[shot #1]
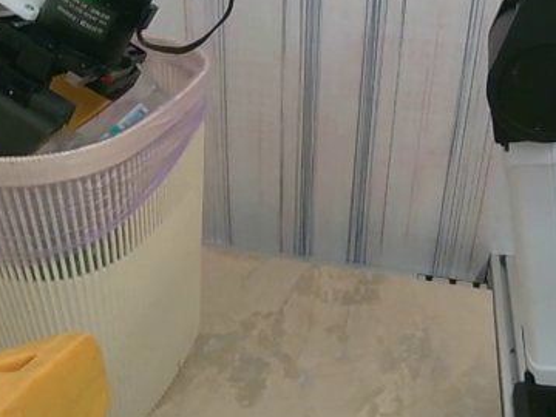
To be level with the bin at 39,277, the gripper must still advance 24.8cm.
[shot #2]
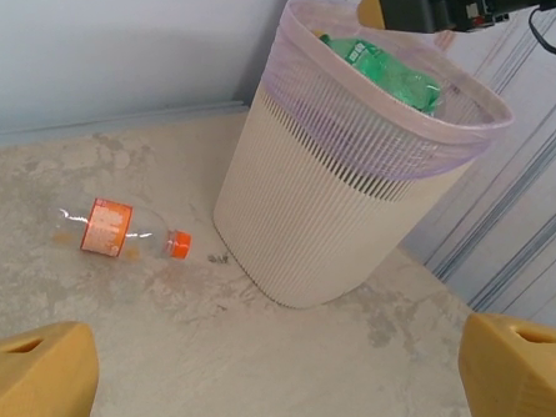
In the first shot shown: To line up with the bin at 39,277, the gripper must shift left.
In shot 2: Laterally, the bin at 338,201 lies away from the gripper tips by 6.5cm to the right.
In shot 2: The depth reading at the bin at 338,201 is 49.4cm.
